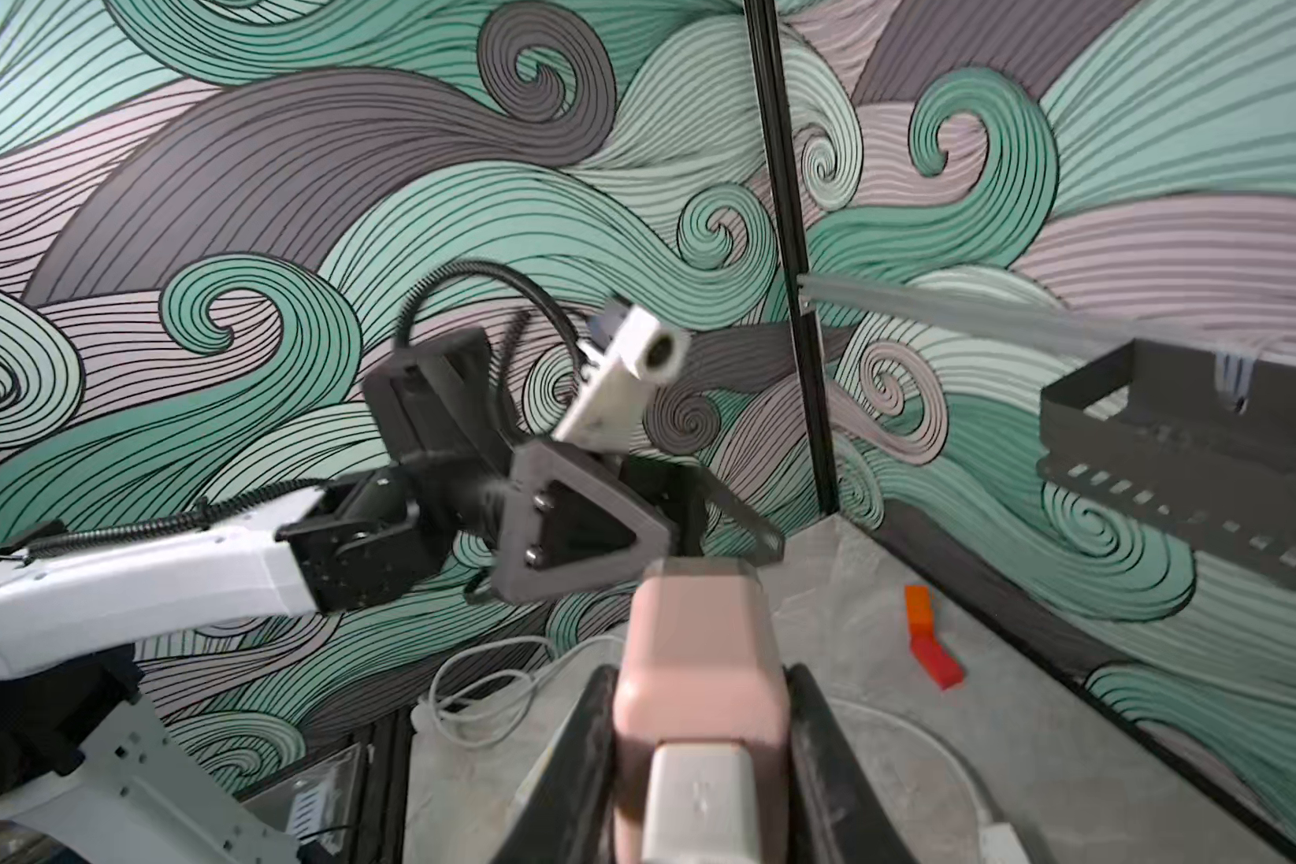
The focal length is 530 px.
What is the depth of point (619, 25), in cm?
68.8
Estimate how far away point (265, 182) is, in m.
0.58
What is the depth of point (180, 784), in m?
0.40
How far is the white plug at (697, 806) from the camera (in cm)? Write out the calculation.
Real size ~ 1.5 cm
Opposite edges: (646, 806), (759, 806)
Size in the image = 759 - 646 = 113 px
Depth = focal length * real size / size in the image = 530 * 1.5 / 113 = 7.0 cm
